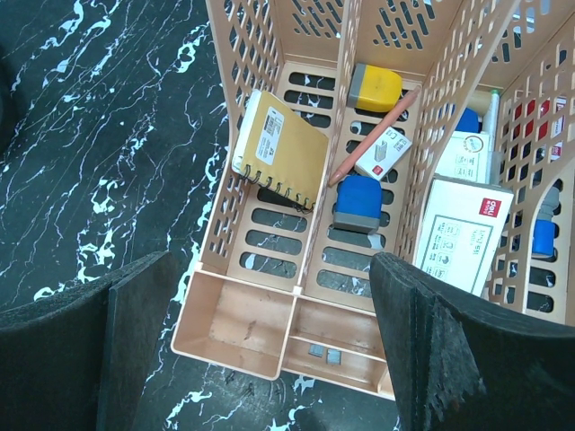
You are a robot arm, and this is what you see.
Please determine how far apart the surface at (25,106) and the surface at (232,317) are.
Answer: 14.4 in
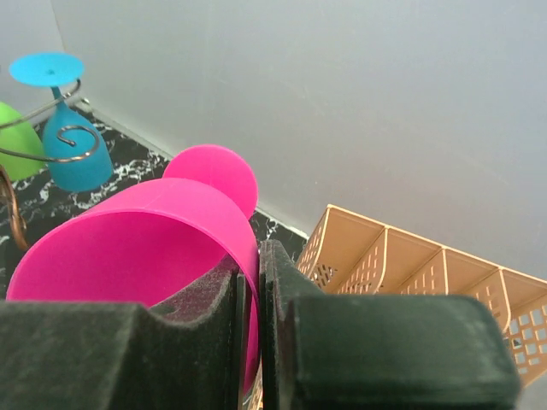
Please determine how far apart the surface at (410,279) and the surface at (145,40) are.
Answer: 25.6 in
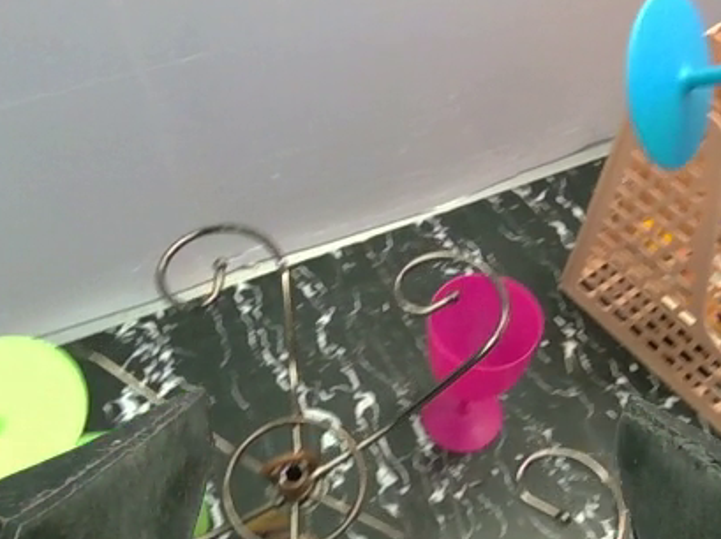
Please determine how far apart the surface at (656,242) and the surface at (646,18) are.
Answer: 13.3 in
